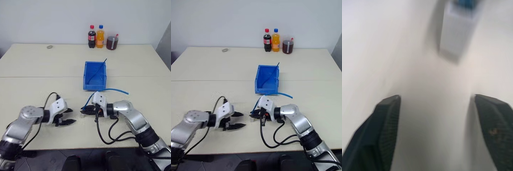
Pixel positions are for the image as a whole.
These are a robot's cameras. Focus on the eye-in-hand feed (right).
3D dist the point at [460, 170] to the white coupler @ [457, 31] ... 8.4 cm
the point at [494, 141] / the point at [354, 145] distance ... 6.6 cm
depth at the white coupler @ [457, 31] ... 9.2 cm
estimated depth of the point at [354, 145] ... 6.2 cm
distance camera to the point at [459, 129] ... 9.6 cm
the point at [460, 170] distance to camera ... 8.6 cm
